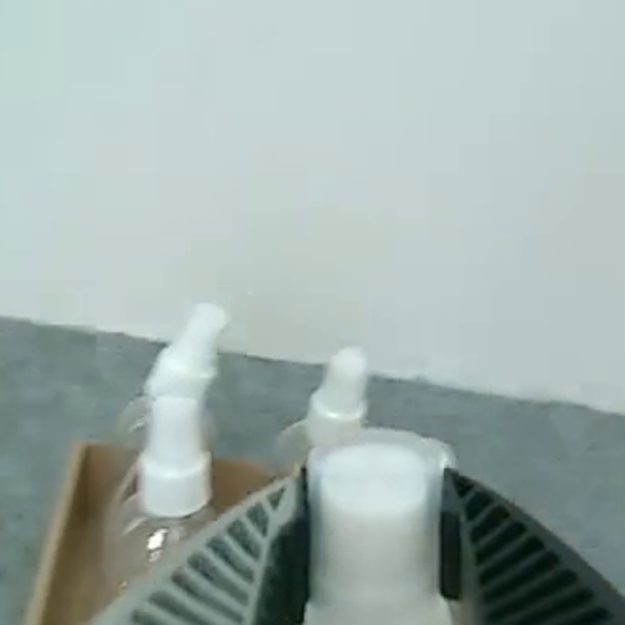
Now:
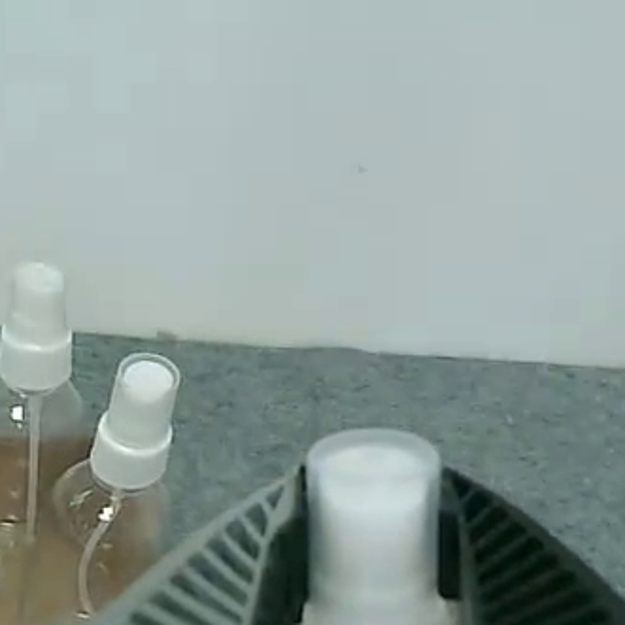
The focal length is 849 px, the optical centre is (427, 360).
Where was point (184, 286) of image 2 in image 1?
[442, 338]
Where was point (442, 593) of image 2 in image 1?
on the gripper
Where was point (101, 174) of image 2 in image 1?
[386, 242]
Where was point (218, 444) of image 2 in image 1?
hidden
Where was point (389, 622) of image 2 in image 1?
moved
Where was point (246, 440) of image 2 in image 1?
hidden
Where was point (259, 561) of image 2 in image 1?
on the gripper
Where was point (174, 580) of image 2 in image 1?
on the gripper
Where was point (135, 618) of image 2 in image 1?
on the gripper
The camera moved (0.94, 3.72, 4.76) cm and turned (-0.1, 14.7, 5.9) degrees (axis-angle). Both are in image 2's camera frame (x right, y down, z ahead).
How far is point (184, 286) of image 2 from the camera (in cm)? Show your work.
In image 1: (442, 338)
Lens distortion: small
With the camera's turn undone = (442, 338) rotated by (0.1, -14.7, -5.9) degrees = (218, 346)
Disparity in y = 346 - 286 = 60 px
Pixels from centre = 346 - 360 = -14 px
Depth = (focal length × move down - pixels from centre × move ahead) / disparity = (849 × 3.72 - (-14) × 4.76) / 60 = (3158.28 - (-66.64)) / 60 = 3224.92 / 60 = 53.7 cm
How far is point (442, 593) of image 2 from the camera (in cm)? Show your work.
In image 1: it moves with the camera, so can't triangulate
Depth ≈ 12.9 cm
